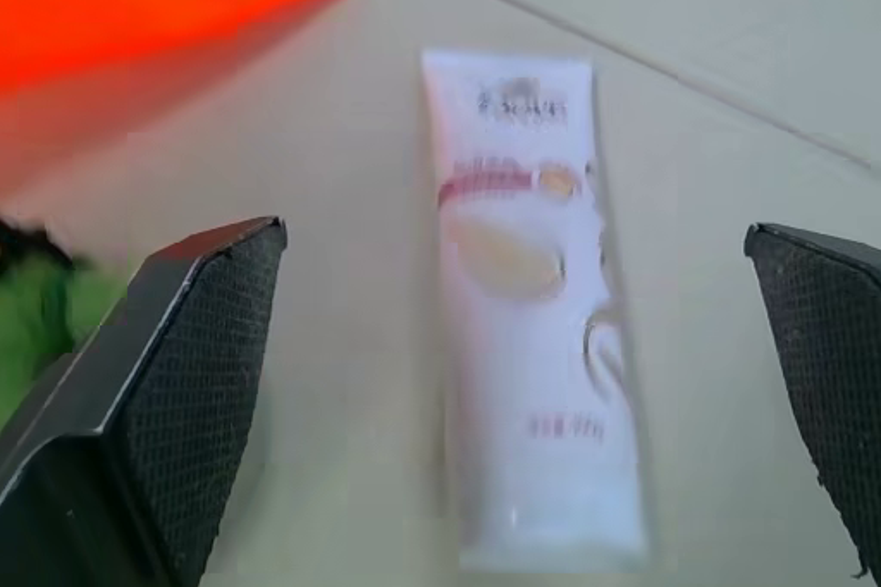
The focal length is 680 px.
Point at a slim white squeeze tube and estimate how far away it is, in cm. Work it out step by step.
Location: (539, 403)
Edge pixels: (448, 318), (614, 301)
Apparent size = sqrt((614 - 448)^2 + (318 - 301)^2) = 167 px
Physical size ≈ 4.4 cm
Distance = focal length * physical size / apparent size = 680 * 4.4 / 167 = 17.9 cm
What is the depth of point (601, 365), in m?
0.169
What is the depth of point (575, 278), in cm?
18.4
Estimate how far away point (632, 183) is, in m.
0.227
